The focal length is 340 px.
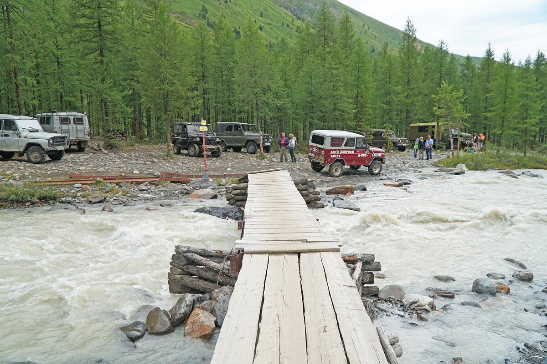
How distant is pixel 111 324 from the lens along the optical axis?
17.8ft

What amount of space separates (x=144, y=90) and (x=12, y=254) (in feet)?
66.7

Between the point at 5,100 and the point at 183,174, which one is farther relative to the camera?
the point at 5,100

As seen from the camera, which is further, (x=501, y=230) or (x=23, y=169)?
(x=23, y=169)

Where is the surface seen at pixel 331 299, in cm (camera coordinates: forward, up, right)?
(381, -131, 64)

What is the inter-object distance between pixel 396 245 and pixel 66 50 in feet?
106

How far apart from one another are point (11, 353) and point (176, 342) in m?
2.22

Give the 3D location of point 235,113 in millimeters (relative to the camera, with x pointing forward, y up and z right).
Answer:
(40219, 8072, -4425)

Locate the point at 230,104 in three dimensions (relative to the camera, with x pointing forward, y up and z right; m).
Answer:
(39.75, 9.04, -4.96)

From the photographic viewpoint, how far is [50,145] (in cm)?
1783

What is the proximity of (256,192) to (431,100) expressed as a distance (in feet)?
152

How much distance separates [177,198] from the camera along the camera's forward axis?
48.1 feet

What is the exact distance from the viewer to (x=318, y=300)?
3.78 meters

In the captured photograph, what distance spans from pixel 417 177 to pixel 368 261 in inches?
675

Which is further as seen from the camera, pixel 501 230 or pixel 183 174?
pixel 183 174

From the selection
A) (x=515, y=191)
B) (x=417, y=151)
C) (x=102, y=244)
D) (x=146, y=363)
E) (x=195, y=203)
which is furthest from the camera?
(x=417, y=151)

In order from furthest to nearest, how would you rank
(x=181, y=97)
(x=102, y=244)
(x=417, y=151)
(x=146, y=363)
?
(x=417, y=151), (x=181, y=97), (x=102, y=244), (x=146, y=363)

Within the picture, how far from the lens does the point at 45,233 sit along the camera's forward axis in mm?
9320

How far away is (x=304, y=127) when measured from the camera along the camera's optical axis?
40.5 m

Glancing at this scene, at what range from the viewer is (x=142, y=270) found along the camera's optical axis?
738 cm

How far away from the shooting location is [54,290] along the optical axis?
6371 mm

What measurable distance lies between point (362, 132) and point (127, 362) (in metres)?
35.4

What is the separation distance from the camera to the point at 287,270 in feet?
15.0
